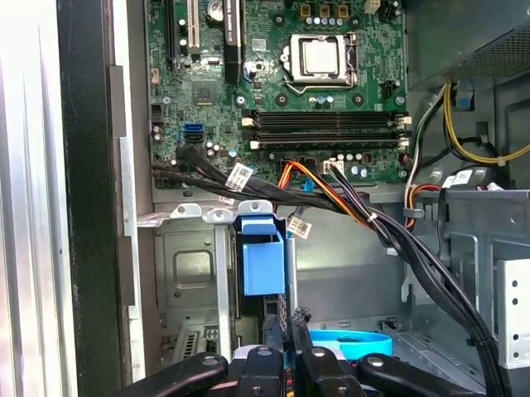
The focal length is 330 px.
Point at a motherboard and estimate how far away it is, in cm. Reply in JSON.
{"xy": [263, 83], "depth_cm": 30.6}
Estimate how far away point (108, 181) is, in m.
0.140
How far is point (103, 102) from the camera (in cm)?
13.9
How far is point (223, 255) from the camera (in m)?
0.167
